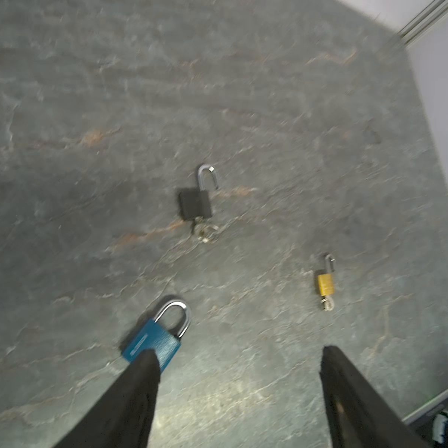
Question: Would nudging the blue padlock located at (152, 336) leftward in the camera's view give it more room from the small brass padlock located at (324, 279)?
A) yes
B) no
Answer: A)

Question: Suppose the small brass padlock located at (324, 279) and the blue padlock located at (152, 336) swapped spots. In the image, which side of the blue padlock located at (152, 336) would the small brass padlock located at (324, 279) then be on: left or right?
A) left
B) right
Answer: A)

